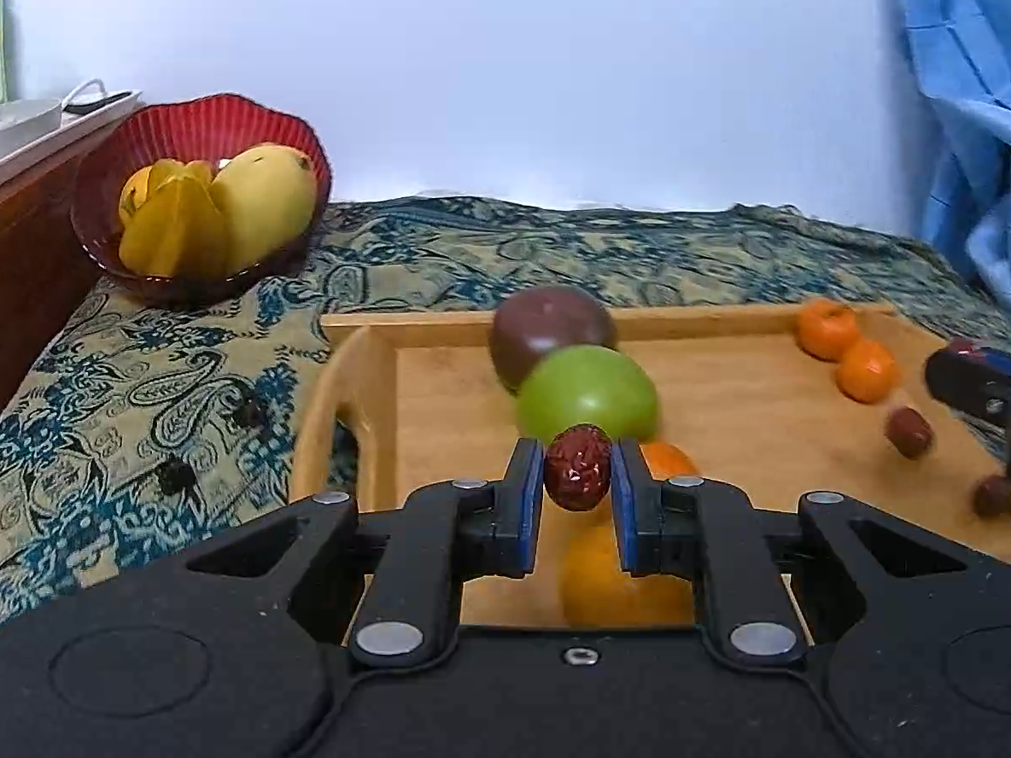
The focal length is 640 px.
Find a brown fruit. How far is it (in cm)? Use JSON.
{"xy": [538, 322], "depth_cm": 30.5}
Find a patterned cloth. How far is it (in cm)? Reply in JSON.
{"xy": [149, 430], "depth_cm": 27.0}
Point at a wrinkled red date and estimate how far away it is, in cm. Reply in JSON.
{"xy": [581, 453], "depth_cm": 14.0}
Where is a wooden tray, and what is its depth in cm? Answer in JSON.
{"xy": [761, 415], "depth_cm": 32.4}
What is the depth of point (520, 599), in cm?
21.4
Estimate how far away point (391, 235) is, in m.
0.504
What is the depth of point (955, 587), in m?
0.062
